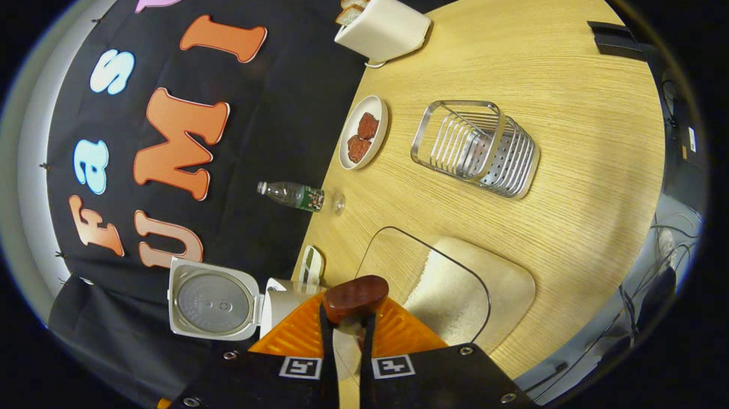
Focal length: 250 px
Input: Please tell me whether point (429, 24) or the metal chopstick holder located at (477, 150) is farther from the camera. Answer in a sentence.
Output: Comparing point (429, 24) with the metal chopstick holder located at (477, 150), the object at greater depth is point (429, 24).
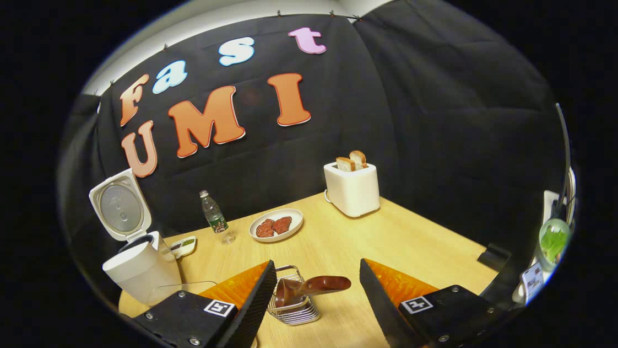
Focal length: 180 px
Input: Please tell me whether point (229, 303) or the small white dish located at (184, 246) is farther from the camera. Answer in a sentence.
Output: Comparing point (229, 303) with the small white dish located at (184, 246), the object at greater depth is the small white dish located at (184, 246).
